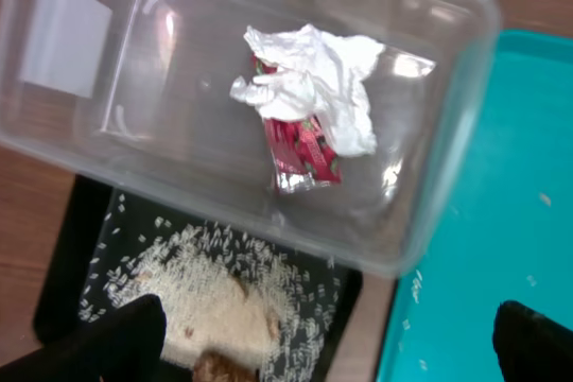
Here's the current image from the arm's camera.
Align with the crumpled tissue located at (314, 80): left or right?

left

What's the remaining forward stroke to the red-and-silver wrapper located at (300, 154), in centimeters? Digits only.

20.6

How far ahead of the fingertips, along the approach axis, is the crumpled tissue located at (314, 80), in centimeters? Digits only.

21.0

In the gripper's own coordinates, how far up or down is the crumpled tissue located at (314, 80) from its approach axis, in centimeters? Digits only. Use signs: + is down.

-3.2

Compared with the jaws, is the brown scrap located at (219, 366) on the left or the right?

left

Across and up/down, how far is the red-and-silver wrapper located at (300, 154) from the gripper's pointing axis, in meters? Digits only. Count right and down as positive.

[-0.025, 0.028]

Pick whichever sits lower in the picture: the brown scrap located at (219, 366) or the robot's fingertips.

The brown scrap located at (219, 366).

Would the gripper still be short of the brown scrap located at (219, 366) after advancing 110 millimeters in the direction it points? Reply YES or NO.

YES.

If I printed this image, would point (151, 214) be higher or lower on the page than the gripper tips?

Higher.

